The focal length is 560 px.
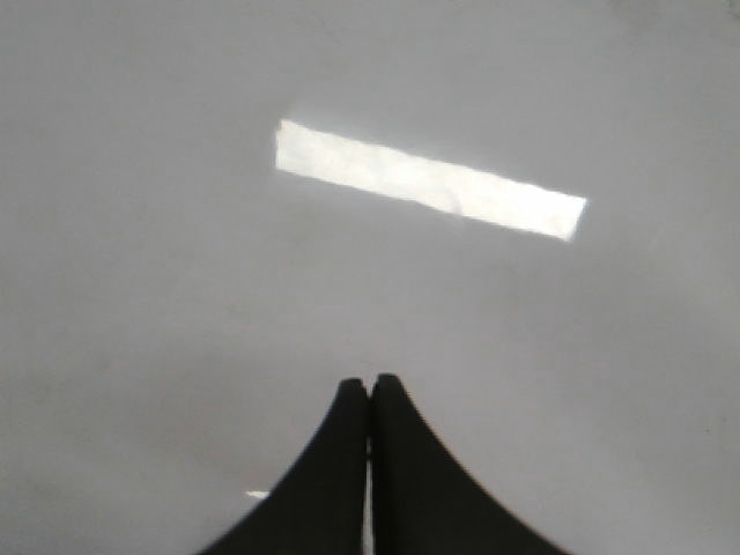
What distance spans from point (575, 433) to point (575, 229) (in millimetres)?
76

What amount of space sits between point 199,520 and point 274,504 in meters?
0.128

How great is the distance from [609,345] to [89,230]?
19.2 cm

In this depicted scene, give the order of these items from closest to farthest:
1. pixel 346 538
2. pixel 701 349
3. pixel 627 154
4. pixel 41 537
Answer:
pixel 346 538 → pixel 41 537 → pixel 701 349 → pixel 627 154

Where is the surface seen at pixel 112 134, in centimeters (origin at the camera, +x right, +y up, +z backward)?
(-9.9, 4.9, -21.5)

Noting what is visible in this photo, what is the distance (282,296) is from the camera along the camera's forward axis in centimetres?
20.1

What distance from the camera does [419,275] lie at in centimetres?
20.8

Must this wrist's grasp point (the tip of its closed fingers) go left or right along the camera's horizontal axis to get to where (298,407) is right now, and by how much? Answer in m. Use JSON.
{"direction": "left", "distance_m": 0.026}

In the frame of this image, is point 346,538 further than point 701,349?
No

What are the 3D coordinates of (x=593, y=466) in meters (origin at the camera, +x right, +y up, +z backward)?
(0.075, -0.069, -0.195)

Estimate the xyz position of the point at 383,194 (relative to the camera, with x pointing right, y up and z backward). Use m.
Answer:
(0.003, 0.027, -0.217)

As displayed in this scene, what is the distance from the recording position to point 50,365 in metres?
0.189

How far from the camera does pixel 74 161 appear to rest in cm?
21.0

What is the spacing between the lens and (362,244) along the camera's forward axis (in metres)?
0.210

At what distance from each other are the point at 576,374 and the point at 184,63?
191 mm

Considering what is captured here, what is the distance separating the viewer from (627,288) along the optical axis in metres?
0.214

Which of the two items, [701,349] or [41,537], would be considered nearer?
[41,537]

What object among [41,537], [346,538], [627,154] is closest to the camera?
[346,538]

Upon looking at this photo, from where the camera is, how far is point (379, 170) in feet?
0.720

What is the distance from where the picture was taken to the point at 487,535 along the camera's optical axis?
0.063 meters

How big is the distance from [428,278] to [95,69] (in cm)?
15.2

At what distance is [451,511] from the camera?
0.069m

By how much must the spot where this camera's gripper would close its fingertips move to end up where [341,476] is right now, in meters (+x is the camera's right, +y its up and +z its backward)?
(-0.005, 0.003, 0.040)

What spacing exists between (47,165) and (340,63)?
0.118 meters

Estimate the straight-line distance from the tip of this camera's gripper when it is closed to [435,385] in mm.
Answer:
84

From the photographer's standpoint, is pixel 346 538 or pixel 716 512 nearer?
pixel 346 538

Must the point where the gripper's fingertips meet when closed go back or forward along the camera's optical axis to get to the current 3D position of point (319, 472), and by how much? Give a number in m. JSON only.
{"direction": "back", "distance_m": 0.038}
